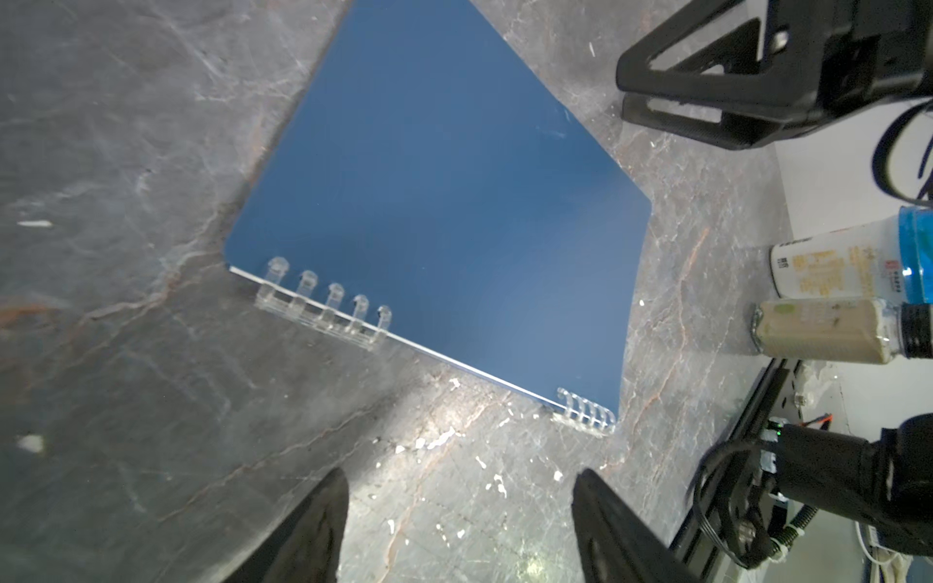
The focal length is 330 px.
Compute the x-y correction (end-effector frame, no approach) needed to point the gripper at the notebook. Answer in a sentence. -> In the wrist camera view, aligning the jaws with the notebook takes a move of 1.1 cm to the left and 5.7 cm up.
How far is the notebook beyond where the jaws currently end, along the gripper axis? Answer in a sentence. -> The approach depth from the fingertips to the notebook is about 8.6 cm.
